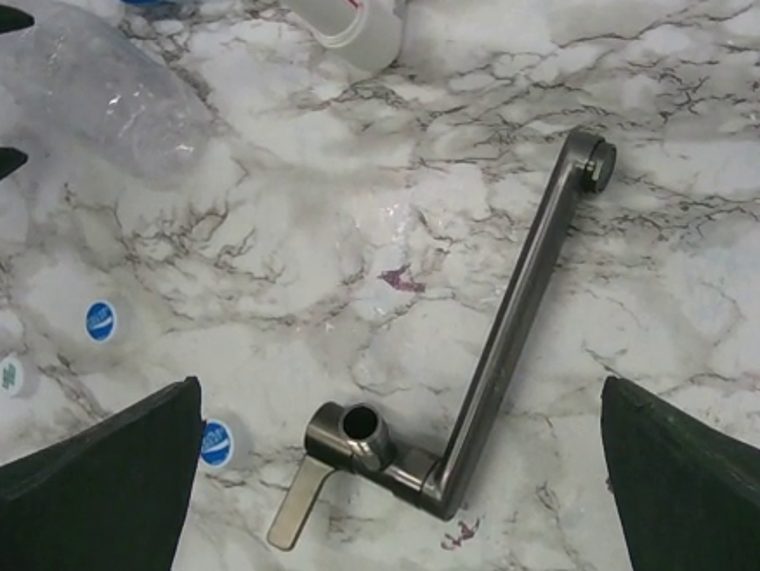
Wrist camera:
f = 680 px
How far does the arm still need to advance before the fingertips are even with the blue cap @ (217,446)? approximately 11.1 cm
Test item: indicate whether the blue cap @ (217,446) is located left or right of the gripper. left
